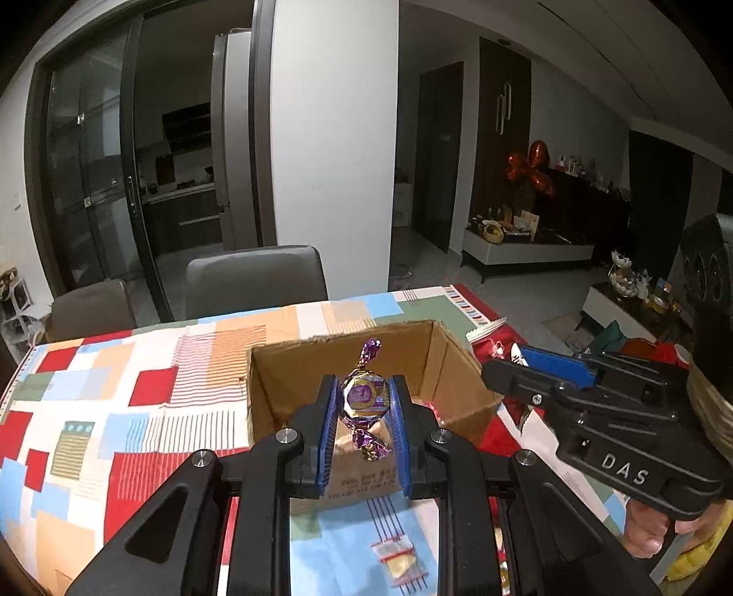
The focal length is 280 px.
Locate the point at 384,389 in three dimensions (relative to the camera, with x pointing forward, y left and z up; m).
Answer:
(0.113, -0.009, -0.032)

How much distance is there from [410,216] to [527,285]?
71.62 inches

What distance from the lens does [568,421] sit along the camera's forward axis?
0.261ft

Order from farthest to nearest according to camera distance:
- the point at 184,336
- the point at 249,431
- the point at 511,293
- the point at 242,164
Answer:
the point at 511,293 → the point at 242,164 → the point at 184,336 → the point at 249,431

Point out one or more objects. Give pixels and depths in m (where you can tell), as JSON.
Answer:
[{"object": "small clear packet", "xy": [399, 557]}, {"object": "tablecloth", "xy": [138, 404], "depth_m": 0.369}, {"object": "open cardboard box", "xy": [463, 367], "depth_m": 0.304}]

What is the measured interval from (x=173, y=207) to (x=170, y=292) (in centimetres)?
123.7

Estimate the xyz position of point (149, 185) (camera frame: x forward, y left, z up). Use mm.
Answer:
(2628, 2804, 1658)

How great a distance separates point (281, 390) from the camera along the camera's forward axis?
1.095ft

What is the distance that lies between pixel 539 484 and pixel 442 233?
314.2 centimetres

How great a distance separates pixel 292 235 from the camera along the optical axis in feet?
4.330

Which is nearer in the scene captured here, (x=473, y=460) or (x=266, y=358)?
(x=473, y=460)

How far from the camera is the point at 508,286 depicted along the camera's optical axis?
232.7 cm

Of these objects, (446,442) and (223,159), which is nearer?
(446,442)

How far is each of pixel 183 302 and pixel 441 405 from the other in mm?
2273

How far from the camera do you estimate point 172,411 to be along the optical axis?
370mm

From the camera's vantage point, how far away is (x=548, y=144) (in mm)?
2108

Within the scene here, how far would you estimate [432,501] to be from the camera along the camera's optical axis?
0.932 feet

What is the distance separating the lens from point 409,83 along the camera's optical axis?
2599 mm
